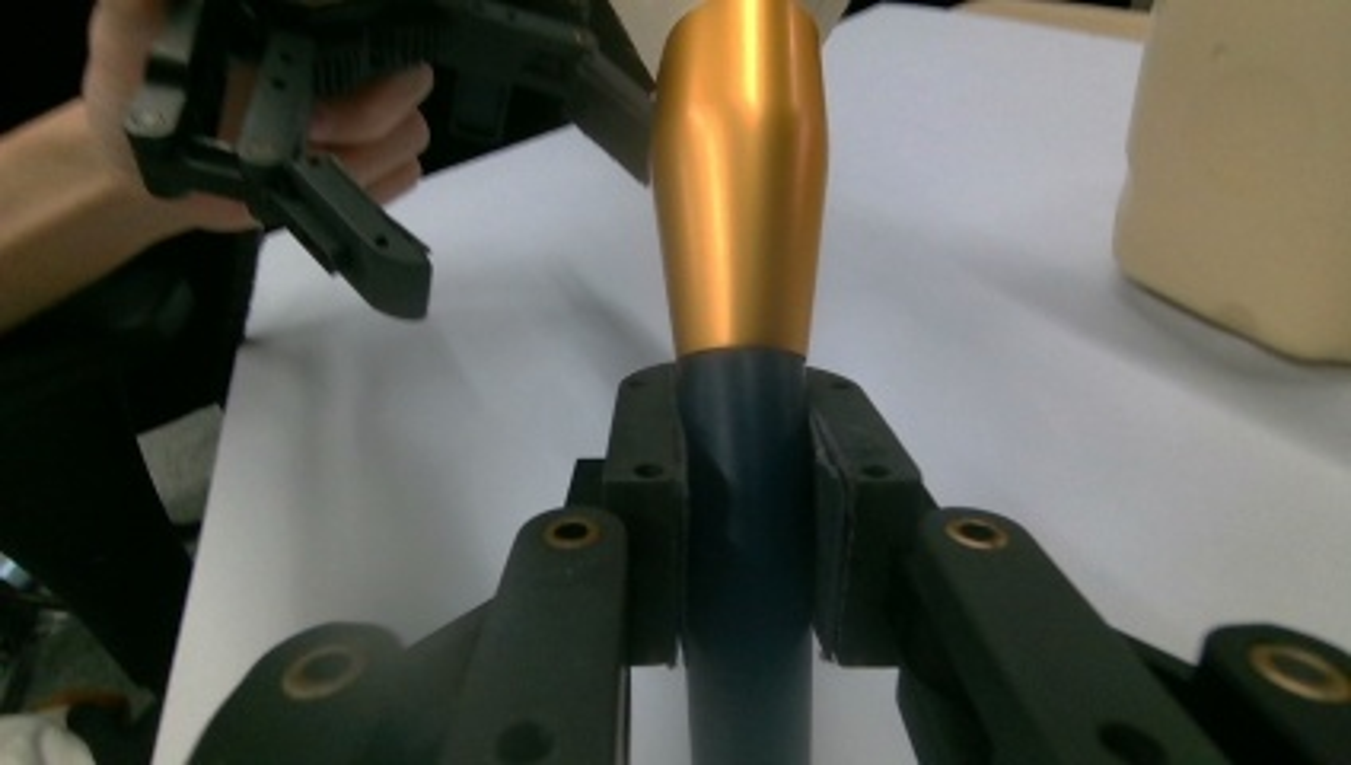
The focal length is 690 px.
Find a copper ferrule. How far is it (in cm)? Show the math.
Position in the image: (737, 132)
Edge pixels: (654, 178), (823, 178)
Size in the image = 823 − 654 = 169 px
Physical size ≈ 2.0 cm
Depth = focal length × physical size / size in the image = 690 × 2.0 / 169 = 8.2 cm
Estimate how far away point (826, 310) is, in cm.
26.2
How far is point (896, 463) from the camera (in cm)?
7.2
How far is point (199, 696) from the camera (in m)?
0.20
